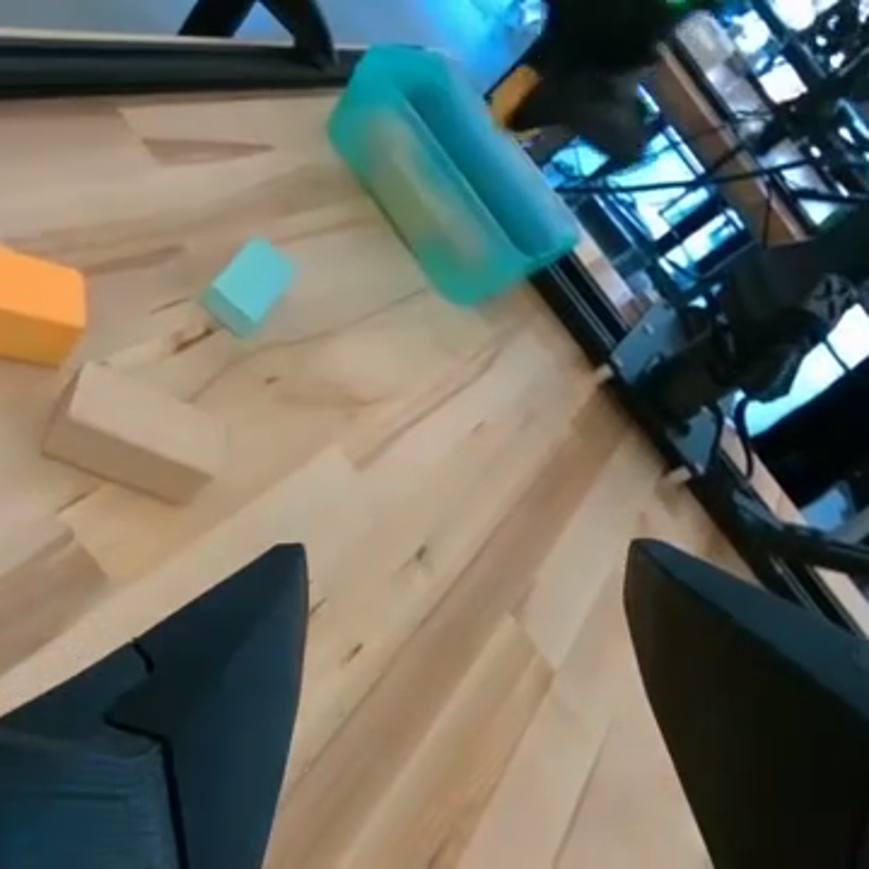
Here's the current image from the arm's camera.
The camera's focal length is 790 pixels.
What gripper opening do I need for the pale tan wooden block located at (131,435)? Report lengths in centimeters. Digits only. 3.8
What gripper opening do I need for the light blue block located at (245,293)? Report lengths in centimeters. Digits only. 2.9
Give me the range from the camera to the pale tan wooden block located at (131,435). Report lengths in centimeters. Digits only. 29.6
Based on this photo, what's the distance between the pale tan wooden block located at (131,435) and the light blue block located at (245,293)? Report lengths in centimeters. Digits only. 12.8
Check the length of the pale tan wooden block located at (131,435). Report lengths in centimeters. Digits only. 6.3
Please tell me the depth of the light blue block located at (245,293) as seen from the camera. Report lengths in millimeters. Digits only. 398
